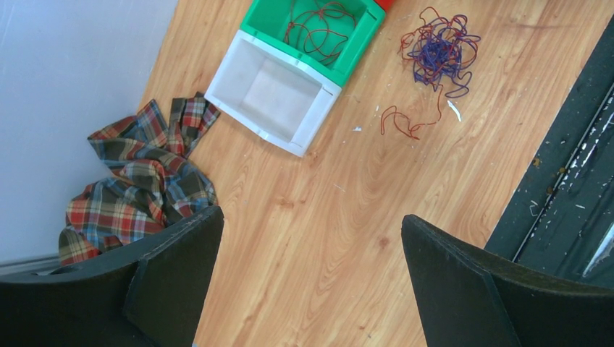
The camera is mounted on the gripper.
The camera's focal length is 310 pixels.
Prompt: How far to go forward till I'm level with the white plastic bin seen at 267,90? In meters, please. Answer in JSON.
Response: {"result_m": 0.383}

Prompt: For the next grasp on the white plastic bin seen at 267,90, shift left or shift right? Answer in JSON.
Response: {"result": "left"}

